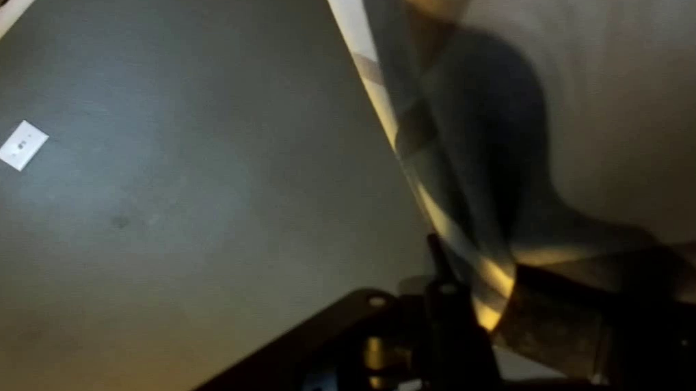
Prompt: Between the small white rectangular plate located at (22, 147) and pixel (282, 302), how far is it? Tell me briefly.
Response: The distance is about 82 centimetres.

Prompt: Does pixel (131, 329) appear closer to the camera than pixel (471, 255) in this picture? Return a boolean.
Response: false

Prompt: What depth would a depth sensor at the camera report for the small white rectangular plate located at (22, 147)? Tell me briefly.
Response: It's roughly 137 centimetres from the lens.

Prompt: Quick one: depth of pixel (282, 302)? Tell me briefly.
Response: Estimated at 146 centimetres.

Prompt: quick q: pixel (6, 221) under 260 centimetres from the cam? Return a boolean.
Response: true

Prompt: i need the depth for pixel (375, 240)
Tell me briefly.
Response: Roughly 151 centimetres.

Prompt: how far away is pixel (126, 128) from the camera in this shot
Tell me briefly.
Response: About 142 centimetres from the camera.

